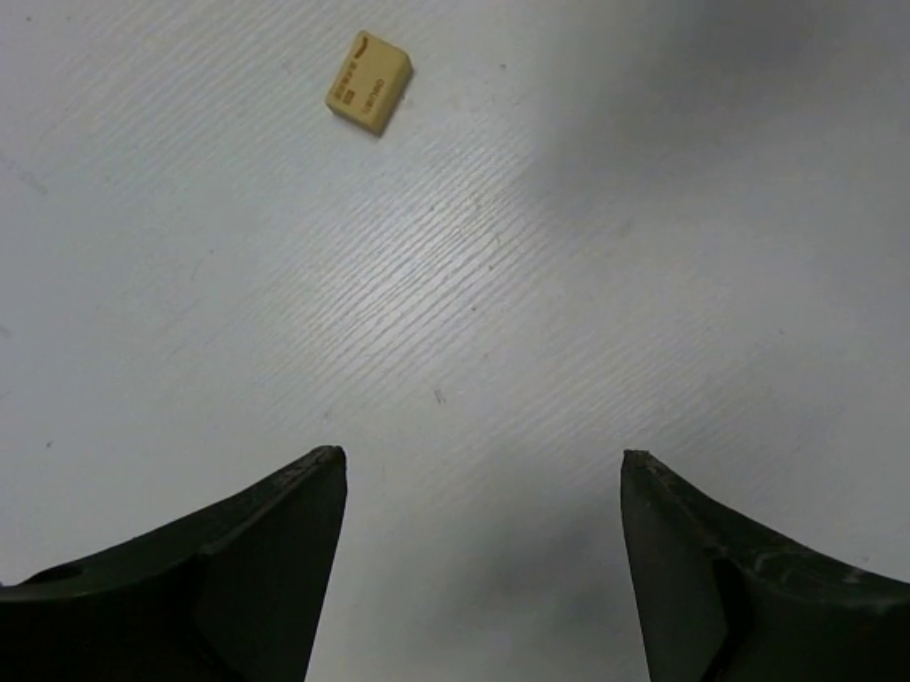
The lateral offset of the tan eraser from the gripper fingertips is 5.0 centimetres left.
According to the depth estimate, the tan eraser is 24.9 centimetres from the camera.
